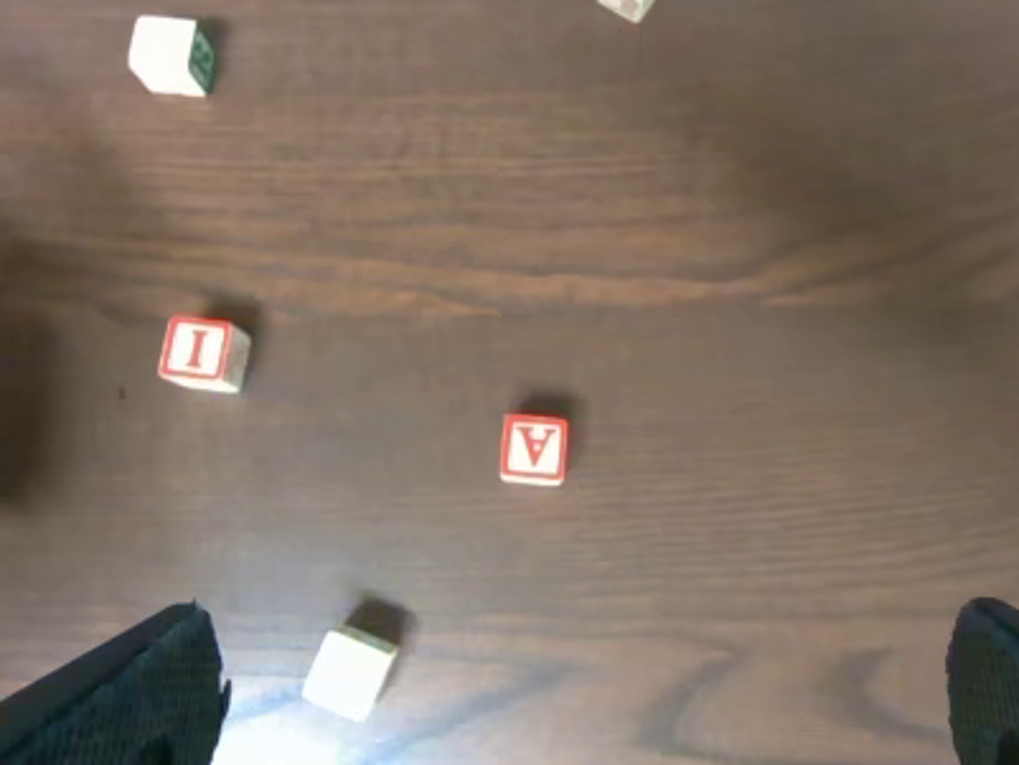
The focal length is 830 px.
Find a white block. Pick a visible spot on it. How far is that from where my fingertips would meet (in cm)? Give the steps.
Where the fingertips would meet: at (569, 668), depth ≈ 9.5 cm
White block: at (351, 669), depth ≈ 37.1 cm
Forward = object depth - fingertip depth = 37.1 - 9.5 = 27.6 cm
Right of the fingertips ≈ -9.9 cm
Down from the fingertips ≈ 10.2 cm
Distance = √(forward² + right² + down²) = √(27.6² + (-9.9)² + 10.2²) = 31.0 cm
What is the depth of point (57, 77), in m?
0.453
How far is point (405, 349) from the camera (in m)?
0.432
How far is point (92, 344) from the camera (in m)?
0.425
